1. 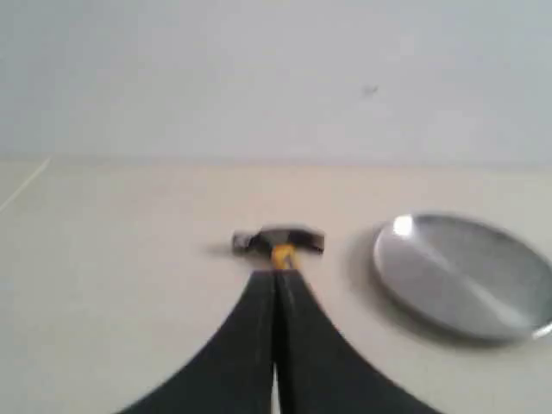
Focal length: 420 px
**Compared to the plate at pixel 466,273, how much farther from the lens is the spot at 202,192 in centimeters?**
16.2

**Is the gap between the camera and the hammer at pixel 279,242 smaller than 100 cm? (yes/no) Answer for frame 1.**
Yes

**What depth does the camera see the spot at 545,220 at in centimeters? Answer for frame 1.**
59.6

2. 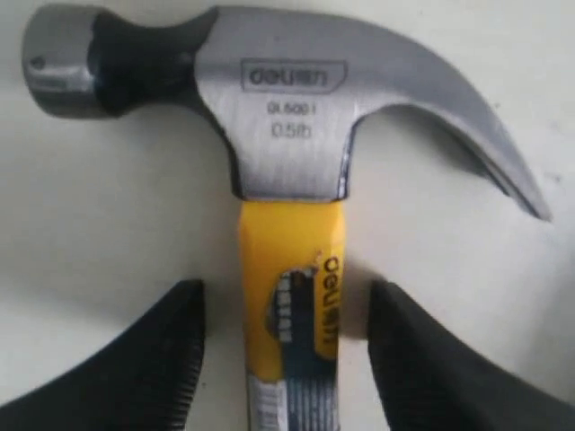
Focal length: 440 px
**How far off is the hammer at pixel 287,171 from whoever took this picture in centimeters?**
8.7

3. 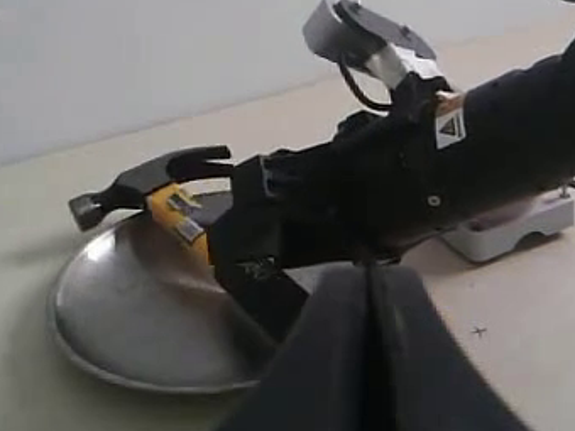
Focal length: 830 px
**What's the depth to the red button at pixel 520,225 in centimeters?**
52.2

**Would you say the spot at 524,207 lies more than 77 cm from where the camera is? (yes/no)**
No

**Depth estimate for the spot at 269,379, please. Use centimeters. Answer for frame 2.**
10.4

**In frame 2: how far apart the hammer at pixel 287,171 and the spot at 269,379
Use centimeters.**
5.1

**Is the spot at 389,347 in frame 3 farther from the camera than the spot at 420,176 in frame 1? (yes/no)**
No

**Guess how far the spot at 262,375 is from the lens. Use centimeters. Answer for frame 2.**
10.5

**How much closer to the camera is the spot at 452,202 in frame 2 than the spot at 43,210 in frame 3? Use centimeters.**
52.0

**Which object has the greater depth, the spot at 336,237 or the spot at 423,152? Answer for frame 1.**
spot at 423,152

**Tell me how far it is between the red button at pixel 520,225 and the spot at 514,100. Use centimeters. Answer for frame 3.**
19.3

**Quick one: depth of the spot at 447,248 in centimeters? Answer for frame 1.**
52.0

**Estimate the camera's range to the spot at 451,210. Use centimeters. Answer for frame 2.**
11.8

